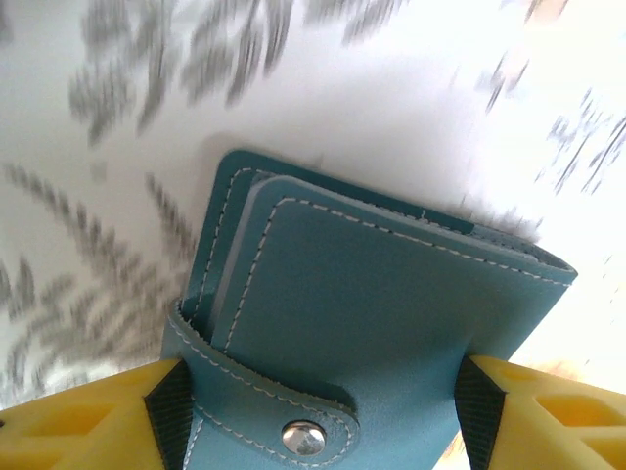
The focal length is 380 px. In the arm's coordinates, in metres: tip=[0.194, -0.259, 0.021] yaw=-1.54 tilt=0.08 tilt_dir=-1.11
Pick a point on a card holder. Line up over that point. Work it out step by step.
Card holder: pixel (372, 313)
Spot straight below the gripper: (323, 375)
Offset right in the image ≈ 0.010 m
Offset up in the image ≈ 0.022 m
Image right, in the arm's axes = (cos(yaw), sin(yaw)) = (cos(-1.54), sin(-1.54)) = (0.031, -1.000)
Image up, in the arm's axes = (-sin(yaw), cos(yaw)) = (1.000, 0.031)
Move = offset right × image right + offset up × image up = 0.010 × (0.031, -1.000) + 0.022 × (1.000, 0.031) = (0.022, -0.009) m
Goal = tip + move = (0.194, -0.259) + (0.022, -0.009) = (0.216, -0.268) m
Distance to move = √(0.022² + (-0.009)²) = 0.024 m
Lined up to begin with (within 0.02 m)? 0.024 ≥ 0.02, so no
